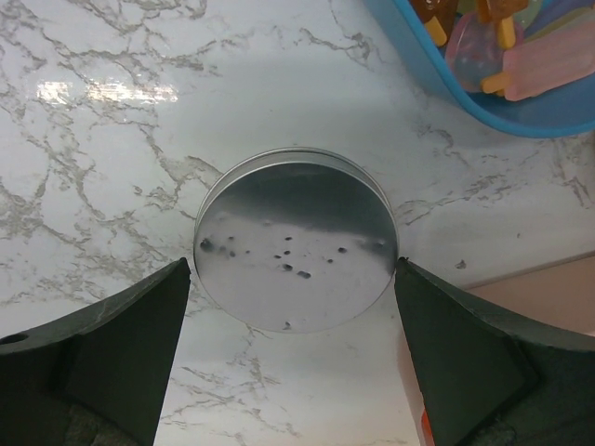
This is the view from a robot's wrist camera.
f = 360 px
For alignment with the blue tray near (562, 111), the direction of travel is right.
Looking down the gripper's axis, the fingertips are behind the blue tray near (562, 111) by 0.008 m.
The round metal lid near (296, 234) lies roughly 0.020 m from the fingertips.
